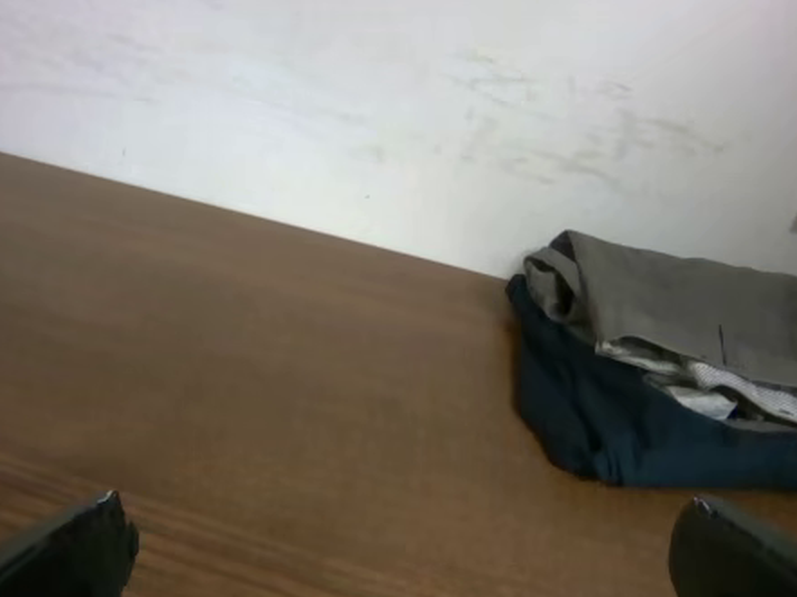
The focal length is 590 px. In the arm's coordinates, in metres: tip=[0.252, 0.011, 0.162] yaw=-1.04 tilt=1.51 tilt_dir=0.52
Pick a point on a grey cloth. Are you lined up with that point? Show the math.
Grey cloth: at (736, 334)
Going straight down, the gripper lands: below the image
Error right in the image ≈ 0.268 m
Error up in the image ≈ 0.303 m
Image right, in the arm's axes = (cos(yaw), sin(yaw)) = (cos(-1.04), sin(-1.04)) = (0.506, -0.862)
Image up, in the arm's axes = (-sin(yaw), cos(yaw)) = (0.862, 0.506)
Move = error right × image right + error up × image up = 0.268 × (0.506, -0.862) + 0.303 × (0.862, 0.506) = (0.397, -0.078) m
Goal = tip + move = (0.252, 0.011) + (0.397, -0.078) = (0.649, -0.067) m
Distance to move = √(0.397² + (-0.078)²) = 0.405 m
Lined up (within 0.02 m)? 0.405 ≥ 0.02, so no
